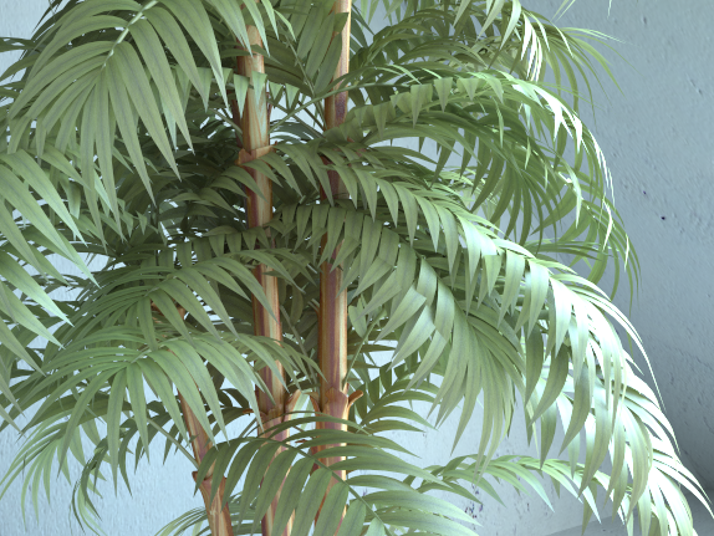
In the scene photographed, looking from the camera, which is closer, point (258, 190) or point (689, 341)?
point (258, 190)

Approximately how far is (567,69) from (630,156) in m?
1.04

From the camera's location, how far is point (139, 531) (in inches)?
85.5

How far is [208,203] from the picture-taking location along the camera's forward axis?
101 centimetres

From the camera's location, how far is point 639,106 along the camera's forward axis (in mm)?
2136

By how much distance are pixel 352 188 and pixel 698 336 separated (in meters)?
1.82

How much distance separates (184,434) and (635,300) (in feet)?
6.68

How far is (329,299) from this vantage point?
1.08 meters

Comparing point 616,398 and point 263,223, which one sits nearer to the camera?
point 616,398

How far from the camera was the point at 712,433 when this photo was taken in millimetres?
2833

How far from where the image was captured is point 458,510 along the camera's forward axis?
946mm

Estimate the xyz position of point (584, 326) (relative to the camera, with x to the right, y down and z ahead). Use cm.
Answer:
(17, 4, 84)

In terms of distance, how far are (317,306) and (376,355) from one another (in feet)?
4.35

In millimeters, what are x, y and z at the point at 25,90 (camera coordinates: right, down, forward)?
(-243, -131, 807)

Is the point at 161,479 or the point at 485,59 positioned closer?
the point at 485,59

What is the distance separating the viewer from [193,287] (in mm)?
877

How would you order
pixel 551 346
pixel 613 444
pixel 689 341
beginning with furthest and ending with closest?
1. pixel 689 341
2. pixel 613 444
3. pixel 551 346

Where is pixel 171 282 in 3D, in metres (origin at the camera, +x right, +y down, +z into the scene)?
(-0.15, 0.01, 0.88)

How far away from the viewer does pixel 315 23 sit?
1034mm

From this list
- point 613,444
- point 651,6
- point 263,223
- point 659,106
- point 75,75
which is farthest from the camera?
point 659,106

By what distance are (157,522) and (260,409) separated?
122 centimetres

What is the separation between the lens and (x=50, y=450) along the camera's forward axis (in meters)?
1.33

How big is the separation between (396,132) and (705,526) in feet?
6.57
